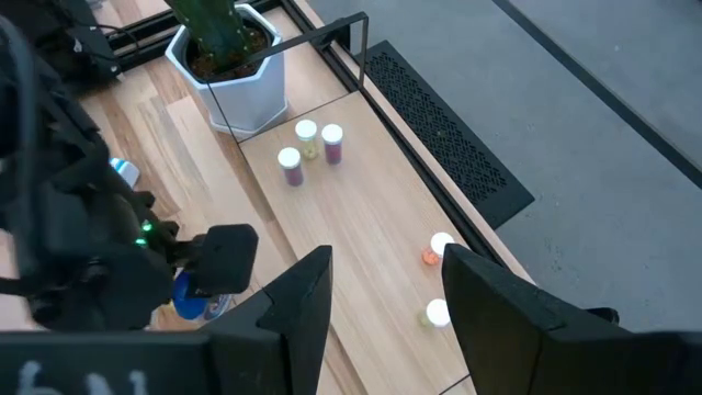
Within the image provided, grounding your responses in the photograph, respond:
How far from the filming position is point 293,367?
6.4 centimetres

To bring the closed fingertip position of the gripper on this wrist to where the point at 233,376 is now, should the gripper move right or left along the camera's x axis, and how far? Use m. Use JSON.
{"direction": "left", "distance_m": 0.024}

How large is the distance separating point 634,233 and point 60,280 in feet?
5.848

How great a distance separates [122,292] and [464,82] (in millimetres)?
1758

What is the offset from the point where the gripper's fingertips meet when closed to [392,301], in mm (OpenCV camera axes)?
(36, 103, 316)

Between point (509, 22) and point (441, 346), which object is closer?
point (441, 346)

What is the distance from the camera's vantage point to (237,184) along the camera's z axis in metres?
0.529

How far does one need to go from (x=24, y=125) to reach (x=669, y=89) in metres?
2.360

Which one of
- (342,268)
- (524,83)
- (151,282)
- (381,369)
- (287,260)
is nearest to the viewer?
(151,282)

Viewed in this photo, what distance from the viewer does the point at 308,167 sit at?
1.614 feet

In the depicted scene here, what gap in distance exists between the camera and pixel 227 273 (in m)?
0.293

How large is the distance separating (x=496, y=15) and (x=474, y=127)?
763mm

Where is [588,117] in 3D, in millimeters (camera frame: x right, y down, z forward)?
(1097, -381, 1638)

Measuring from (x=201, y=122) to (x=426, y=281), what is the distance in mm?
426

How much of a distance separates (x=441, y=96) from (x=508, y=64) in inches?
16.40

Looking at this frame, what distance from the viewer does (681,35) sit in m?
1.865

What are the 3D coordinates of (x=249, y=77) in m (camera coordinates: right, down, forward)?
(-0.129, -0.152, 0.439)

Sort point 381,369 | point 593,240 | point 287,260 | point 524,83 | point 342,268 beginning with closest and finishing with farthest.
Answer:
point 381,369
point 342,268
point 287,260
point 593,240
point 524,83

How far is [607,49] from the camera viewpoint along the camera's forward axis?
1817 mm

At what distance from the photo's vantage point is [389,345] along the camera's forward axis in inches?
16.00

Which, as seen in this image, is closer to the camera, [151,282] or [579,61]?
[151,282]

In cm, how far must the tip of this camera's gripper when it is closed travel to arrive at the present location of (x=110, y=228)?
17.0

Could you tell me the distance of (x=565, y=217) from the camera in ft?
4.702

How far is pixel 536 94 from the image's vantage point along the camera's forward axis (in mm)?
1685

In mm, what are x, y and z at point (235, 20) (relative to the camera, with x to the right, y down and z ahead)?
(-137, -208, 409)

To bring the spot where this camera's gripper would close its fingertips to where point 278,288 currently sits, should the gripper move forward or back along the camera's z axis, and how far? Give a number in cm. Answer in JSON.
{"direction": "back", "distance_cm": 3.5}

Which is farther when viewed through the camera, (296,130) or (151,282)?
(296,130)
